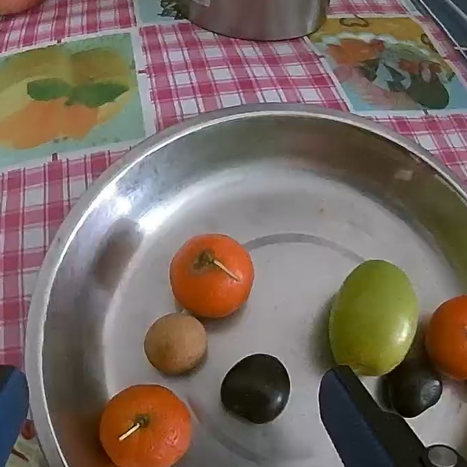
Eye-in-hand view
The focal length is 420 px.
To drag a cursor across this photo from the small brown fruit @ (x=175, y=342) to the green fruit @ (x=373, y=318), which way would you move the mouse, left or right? right
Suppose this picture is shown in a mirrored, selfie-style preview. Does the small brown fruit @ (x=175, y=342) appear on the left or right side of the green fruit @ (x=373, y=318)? right
